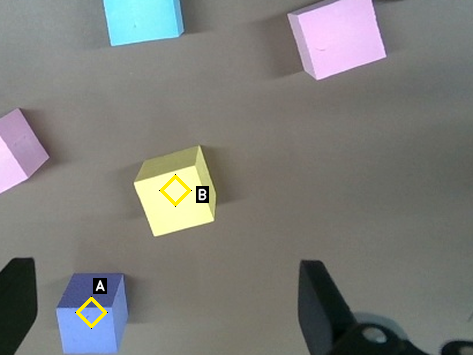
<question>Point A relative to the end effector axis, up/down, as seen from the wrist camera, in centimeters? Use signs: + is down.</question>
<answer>17.0</answer>
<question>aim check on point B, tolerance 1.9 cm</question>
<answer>nope</answer>
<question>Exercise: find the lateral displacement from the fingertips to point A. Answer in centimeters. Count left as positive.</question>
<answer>9.9</answer>
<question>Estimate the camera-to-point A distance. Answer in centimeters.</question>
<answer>46.8</answer>
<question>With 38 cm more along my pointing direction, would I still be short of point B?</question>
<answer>nope</answer>
